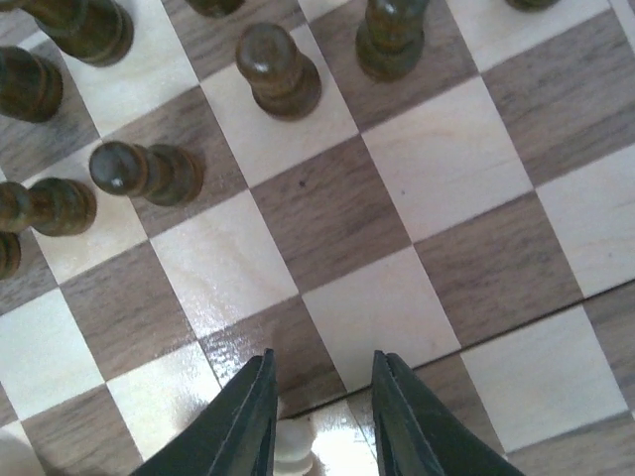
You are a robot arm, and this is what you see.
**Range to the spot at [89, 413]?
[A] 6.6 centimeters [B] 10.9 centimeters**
B

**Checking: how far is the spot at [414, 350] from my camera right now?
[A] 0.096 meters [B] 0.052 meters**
A

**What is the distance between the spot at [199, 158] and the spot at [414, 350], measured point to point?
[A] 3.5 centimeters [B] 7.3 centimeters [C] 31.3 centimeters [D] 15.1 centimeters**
B

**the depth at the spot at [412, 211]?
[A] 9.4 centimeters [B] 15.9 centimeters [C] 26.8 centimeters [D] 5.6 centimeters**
A

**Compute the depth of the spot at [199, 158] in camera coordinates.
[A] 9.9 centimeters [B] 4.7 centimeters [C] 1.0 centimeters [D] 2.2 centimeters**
A

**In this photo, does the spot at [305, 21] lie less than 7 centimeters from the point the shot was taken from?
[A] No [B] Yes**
A

